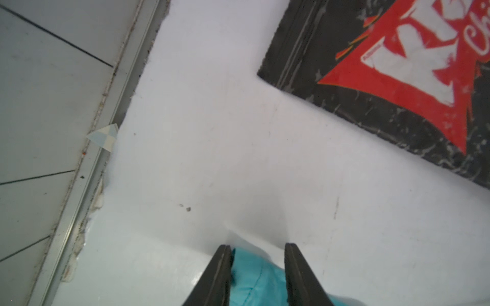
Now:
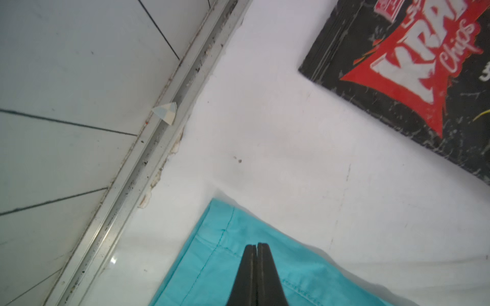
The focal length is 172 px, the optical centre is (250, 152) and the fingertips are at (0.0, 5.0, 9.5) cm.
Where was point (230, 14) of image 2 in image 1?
out of view
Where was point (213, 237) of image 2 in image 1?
out of view
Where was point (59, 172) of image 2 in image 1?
out of view
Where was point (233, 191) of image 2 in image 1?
[183, 249]
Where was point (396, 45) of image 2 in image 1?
[400, 23]
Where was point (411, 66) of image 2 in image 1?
[421, 53]
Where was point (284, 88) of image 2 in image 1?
[240, 103]
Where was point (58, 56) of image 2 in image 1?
out of view
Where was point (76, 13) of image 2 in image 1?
out of view
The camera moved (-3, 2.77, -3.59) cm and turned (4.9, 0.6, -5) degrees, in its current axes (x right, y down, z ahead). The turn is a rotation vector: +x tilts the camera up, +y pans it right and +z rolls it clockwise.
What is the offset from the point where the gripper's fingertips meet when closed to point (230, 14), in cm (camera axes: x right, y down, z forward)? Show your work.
Match in image 1: out of view, so can't triangulate
Depth ~ 16.8 cm
Right of the camera ~ -2.0 cm
Down from the camera ~ -12.7 cm
Offset = (right, down, depth) - fingertips = (-2.0, -12.7, 16.8) - (0.0, 5.0, 9.5) = (-2.0, -17.7, 7.3) cm
Between the fingers? no
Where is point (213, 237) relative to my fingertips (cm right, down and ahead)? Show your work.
Match in image 1: out of view, so can't triangulate
Depth ~ 12.4 cm
Right of the camera ~ -2.6 cm
Down from the camera ~ 5.7 cm
Offset = (right, down, depth) - fingertips = (-2.6, 5.7, 12.4) - (0.0, 5.0, 9.5) = (-2.6, 0.7, 2.9) cm
Between the fingers? no
